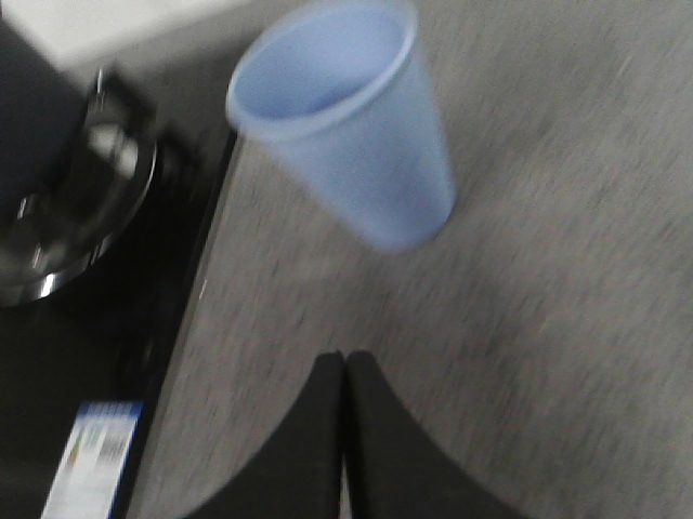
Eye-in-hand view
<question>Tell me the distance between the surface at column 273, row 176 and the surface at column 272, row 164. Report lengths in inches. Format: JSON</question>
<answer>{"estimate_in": 0.5}</answer>
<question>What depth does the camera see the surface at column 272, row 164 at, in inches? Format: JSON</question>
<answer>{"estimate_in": 13.9}</answer>
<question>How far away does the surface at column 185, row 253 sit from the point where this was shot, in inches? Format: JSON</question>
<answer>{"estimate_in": 13.0}</answer>
